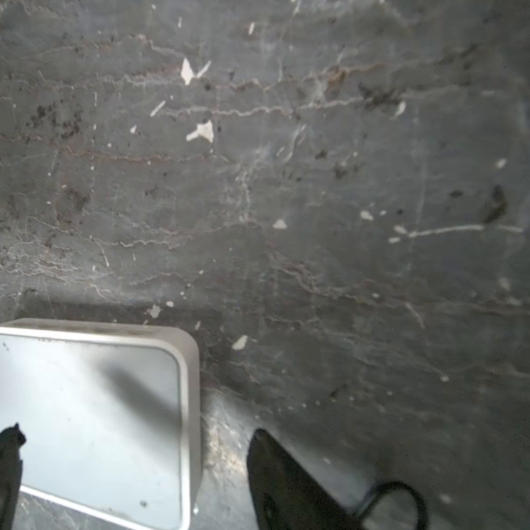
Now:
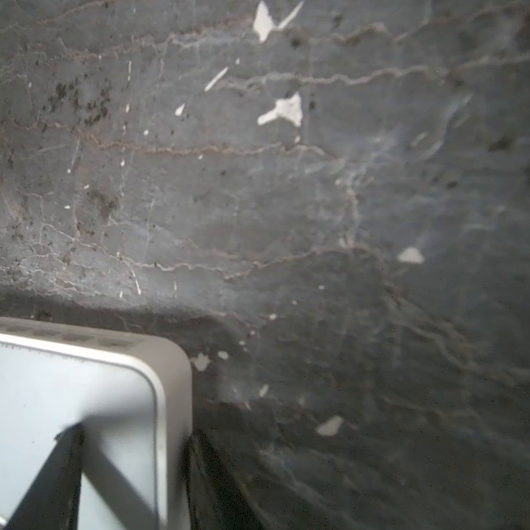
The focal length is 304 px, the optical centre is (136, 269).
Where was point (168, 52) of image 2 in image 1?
[124, 87]
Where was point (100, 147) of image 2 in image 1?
[74, 156]
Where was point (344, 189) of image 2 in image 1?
[240, 183]
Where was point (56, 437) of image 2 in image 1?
moved
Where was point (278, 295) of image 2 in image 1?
[204, 257]
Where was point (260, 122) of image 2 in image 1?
[187, 139]
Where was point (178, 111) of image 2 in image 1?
[132, 130]
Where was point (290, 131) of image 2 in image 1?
[206, 145]
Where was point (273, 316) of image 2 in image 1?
[201, 272]
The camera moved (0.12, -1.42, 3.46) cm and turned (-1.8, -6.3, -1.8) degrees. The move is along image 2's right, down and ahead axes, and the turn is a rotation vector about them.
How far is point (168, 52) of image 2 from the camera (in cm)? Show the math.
Match in image 1: (124, 87)
Lens distortion: small, but non-square pixels can throw off triangulation
Depth ≈ 9.8 cm
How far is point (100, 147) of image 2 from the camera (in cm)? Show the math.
Match in image 1: (74, 156)
Lens distortion: small, but non-square pixels can throw off triangulation
Depth ≈ 11.3 cm
